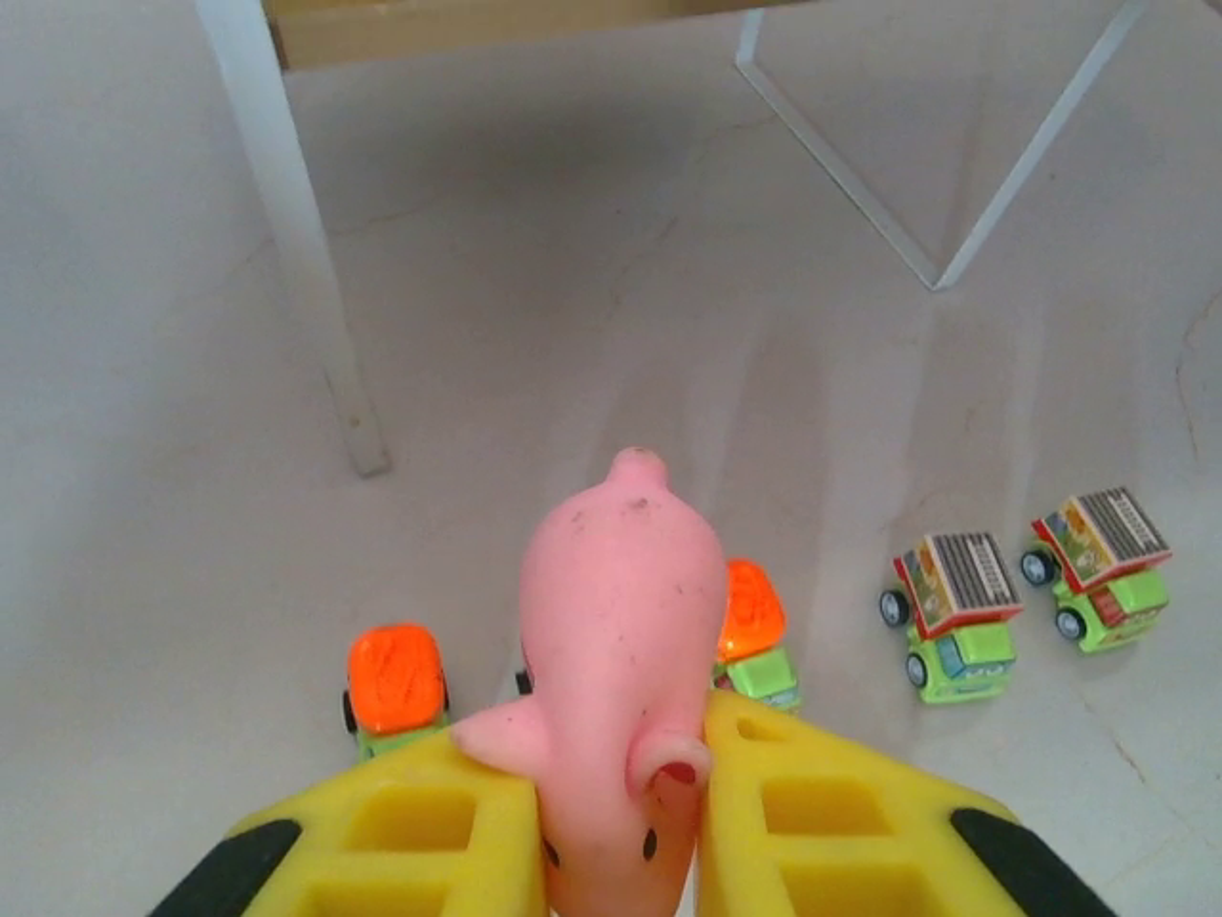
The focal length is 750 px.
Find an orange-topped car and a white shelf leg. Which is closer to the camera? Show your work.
Orange-topped car: pixel (396, 698), depth ~ 20.2 cm
White shelf leg: pixel (249, 77), depth ~ 15.2 cm
Comparison: 15.2 < 20.2
Closer to the camera: white shelf leg
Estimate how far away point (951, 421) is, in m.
0.325
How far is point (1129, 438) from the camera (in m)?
0.332
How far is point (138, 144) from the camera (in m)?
0.359
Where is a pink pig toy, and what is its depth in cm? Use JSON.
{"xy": [621, 597], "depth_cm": 7.7}
